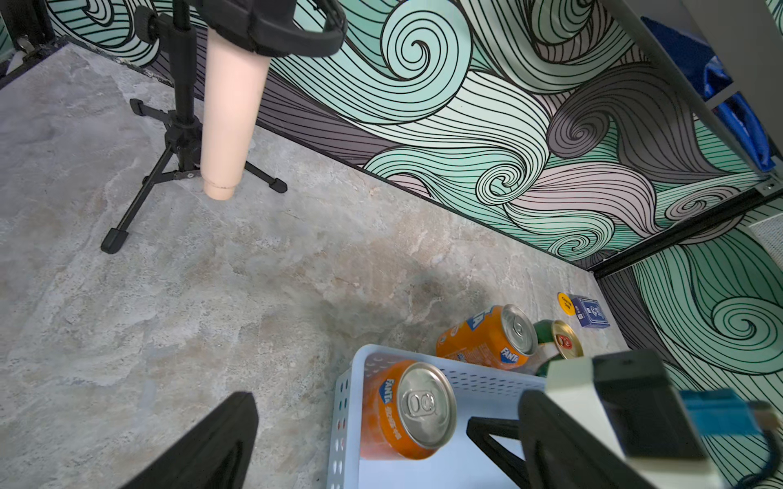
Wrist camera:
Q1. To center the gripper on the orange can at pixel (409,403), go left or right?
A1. right

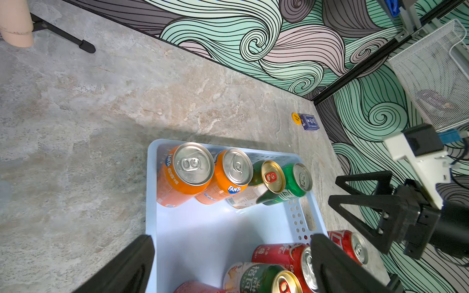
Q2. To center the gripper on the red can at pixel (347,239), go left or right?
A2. right

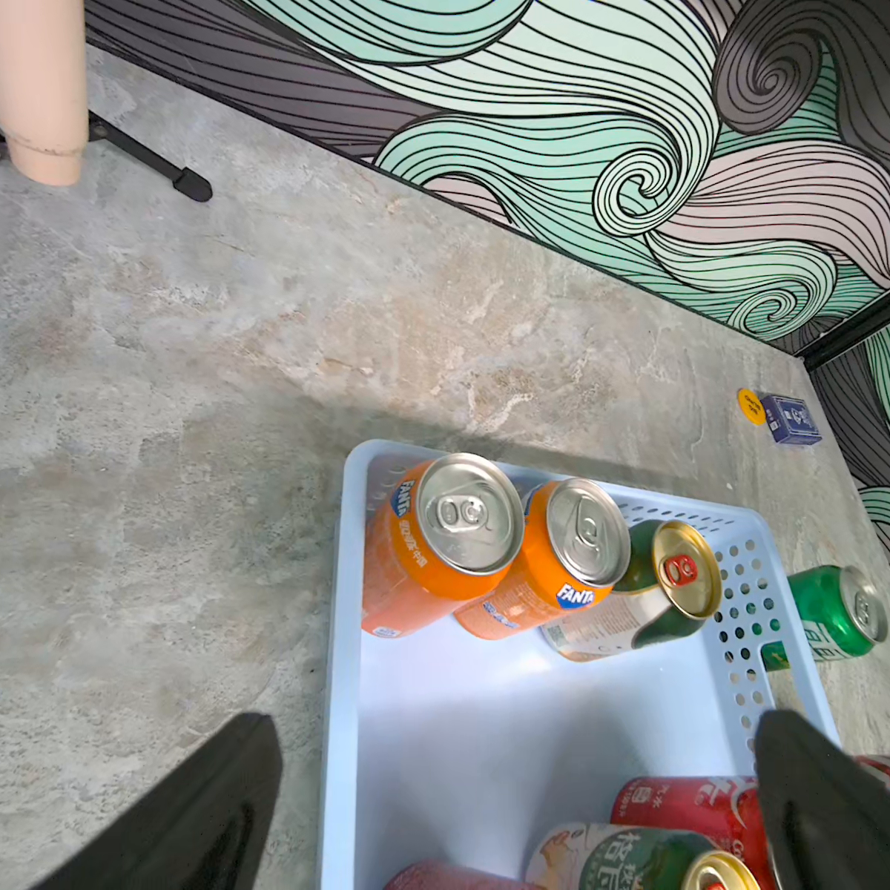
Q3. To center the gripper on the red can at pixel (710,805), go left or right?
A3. right

